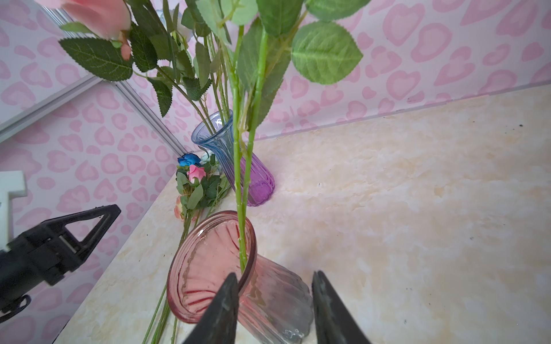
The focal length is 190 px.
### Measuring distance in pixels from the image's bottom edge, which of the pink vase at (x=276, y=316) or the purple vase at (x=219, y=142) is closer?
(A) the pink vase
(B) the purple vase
A

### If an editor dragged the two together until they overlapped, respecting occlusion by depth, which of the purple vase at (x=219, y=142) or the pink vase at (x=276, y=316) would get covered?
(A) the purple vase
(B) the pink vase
A

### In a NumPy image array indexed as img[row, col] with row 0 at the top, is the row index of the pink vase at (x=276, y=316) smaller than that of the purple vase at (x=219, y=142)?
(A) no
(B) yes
A

